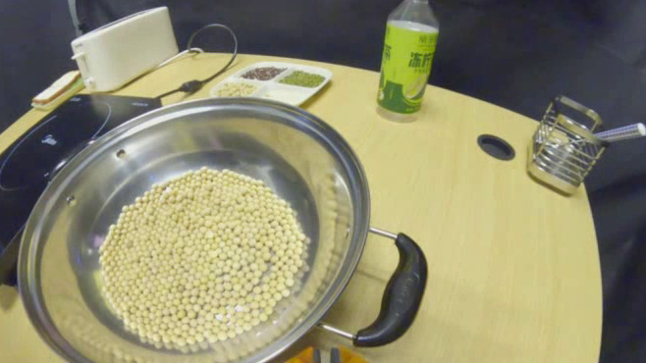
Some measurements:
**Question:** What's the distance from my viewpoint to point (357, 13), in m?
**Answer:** The z-distance from the camera to point (357, 13) is 0.570 metres.

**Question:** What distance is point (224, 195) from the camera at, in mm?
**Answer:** The camera is separated from point (224, 195) by 268 millimetres.

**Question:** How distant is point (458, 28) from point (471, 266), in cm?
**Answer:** In the real scene, point (471, 266) and point (458, 28) are separated by 52.6 centimetres, point to point.

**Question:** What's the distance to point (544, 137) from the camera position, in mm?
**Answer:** Point (544, 137) has a depth from the camera of 319 millimetres.

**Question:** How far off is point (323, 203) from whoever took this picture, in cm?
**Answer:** The depth of point (323, 203) is 23.1 centimetres.

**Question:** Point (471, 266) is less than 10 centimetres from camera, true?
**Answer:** No

